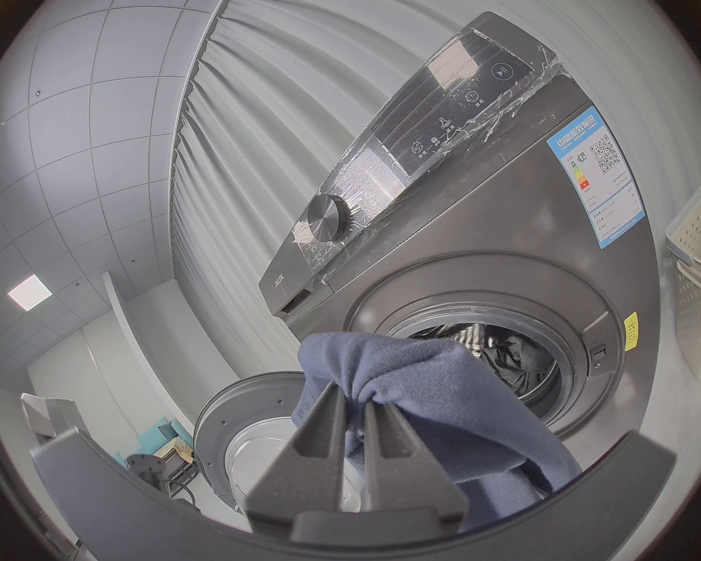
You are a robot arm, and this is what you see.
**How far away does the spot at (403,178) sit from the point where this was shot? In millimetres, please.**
174 mm

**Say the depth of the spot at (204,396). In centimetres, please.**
267.7 cm

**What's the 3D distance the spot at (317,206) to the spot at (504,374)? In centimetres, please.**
48.1 cm

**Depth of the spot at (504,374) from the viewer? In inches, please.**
13.5 in

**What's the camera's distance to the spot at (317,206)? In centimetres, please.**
23.9 cm

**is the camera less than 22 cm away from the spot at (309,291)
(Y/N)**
N

